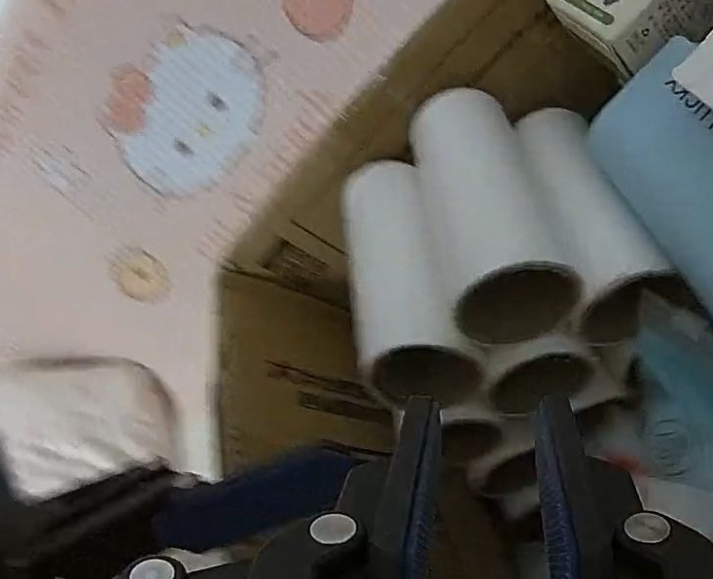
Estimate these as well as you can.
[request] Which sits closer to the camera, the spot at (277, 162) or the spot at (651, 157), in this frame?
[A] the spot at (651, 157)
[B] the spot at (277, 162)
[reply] A
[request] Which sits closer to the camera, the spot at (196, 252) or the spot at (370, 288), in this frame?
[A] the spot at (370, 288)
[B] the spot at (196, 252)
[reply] A
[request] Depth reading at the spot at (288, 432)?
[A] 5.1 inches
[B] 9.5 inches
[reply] B
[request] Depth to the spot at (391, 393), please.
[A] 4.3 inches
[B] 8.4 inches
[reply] B
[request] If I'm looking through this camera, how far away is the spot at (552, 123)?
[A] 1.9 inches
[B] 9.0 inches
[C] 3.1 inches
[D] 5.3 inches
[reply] B
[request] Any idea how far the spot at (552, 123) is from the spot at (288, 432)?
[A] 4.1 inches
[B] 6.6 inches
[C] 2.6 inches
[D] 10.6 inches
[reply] B
